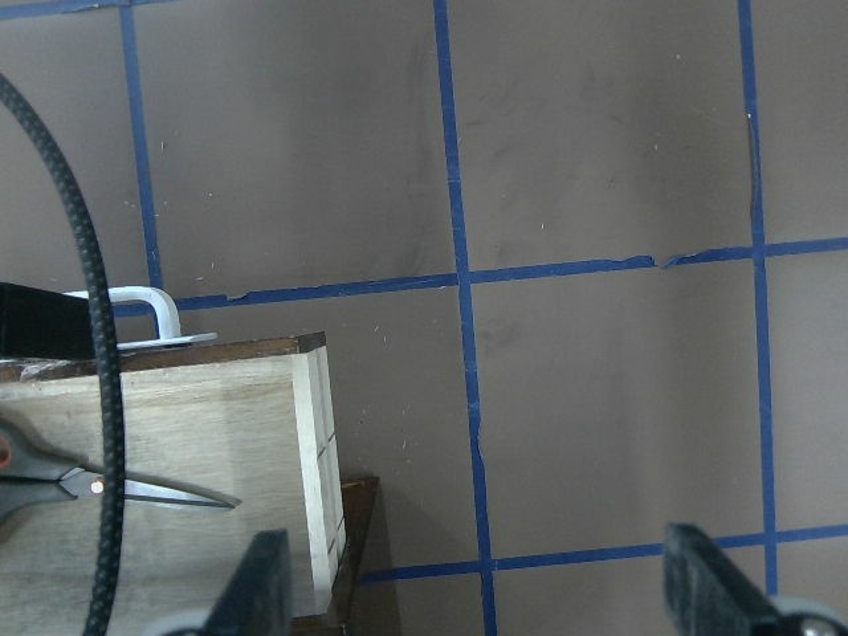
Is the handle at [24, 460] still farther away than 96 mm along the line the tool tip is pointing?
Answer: Yep
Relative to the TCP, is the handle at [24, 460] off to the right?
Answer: Nope
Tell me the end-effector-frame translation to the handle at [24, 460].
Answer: 226 mm to the left / 33 mm down / 158 mm forward
